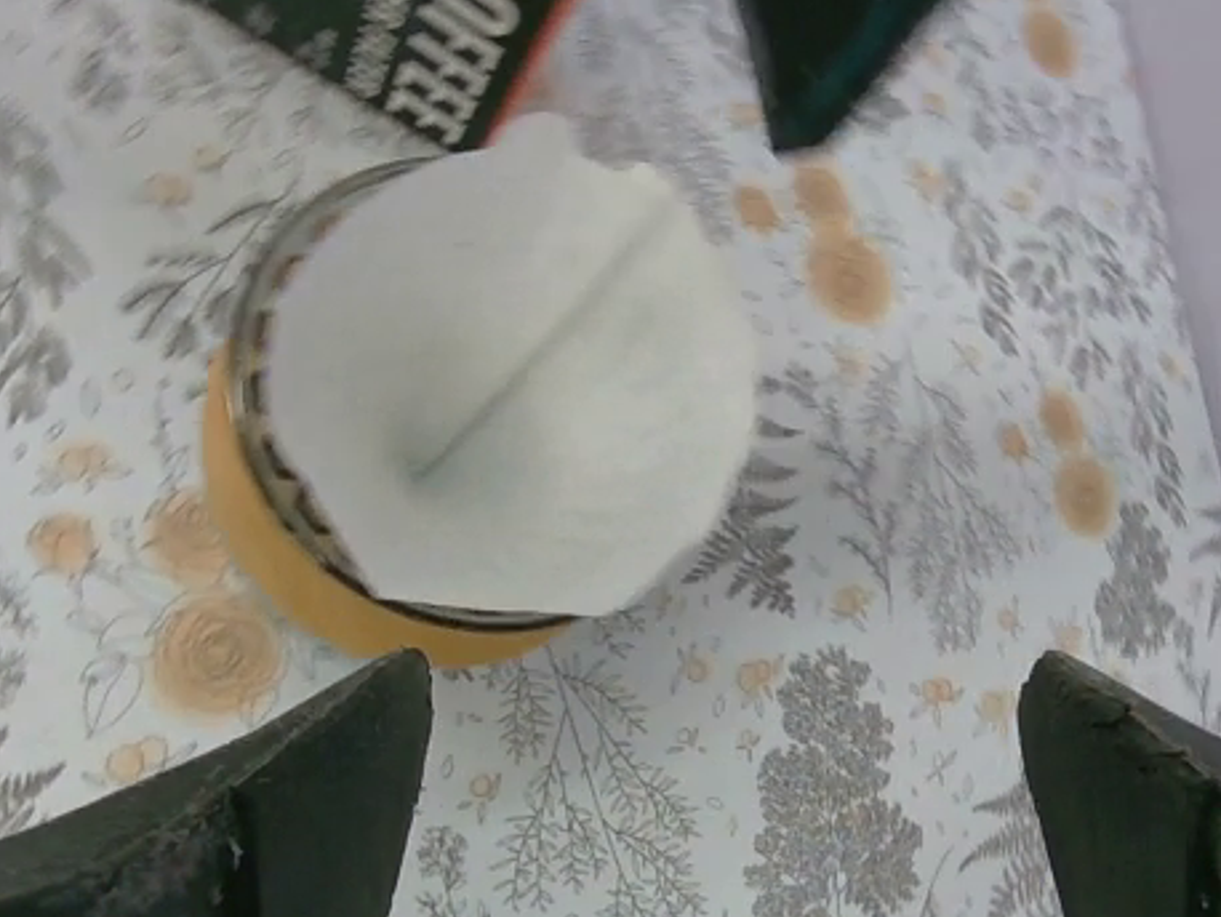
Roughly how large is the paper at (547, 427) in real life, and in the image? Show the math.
Actual size ≈ 9.8 cm
Edges: (392, 181), (648, 587)
Size in pixels = √((648 − 392)² + (587 − 181)²) = 480 px
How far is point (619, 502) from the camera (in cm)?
25.2
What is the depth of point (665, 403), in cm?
25.2
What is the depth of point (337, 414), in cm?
21.7
